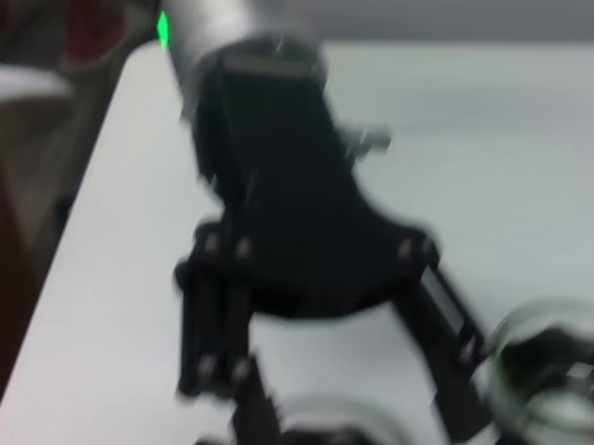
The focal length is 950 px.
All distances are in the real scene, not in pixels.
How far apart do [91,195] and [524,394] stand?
10.84 inches

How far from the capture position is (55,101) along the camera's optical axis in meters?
1.01

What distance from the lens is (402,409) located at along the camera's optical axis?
42.9 cm

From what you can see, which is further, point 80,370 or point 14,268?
point 14,268

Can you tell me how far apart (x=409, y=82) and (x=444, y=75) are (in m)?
0.03

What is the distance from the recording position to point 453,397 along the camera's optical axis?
0.30 m

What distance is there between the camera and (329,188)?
30.2 centimetres

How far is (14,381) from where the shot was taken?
0.46m

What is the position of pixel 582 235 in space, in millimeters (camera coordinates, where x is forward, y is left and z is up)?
(506, -155, -7)

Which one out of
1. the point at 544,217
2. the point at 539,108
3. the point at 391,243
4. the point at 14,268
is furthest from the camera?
the point at 14,268

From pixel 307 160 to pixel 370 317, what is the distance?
18.1cm

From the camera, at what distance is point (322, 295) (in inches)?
11.06

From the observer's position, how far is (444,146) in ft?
1.89

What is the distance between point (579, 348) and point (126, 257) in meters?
0.24

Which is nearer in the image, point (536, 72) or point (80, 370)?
point (80, 370)

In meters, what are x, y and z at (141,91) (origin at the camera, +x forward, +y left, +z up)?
(0.637, 0.101, 0.086)

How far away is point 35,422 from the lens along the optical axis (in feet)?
1.44

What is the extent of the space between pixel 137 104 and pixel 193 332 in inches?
14.63

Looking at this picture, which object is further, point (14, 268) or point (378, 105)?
point (14, 268)

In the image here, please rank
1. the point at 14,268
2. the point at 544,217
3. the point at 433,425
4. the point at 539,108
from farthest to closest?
the point at 14,268
the point at 539,108
the point at 544,217
the point at 433,425

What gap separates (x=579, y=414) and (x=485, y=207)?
0.15 meters

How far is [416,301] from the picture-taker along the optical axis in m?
0.30

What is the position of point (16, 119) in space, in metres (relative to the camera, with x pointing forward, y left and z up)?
(1.006, 0.285, 0.105)
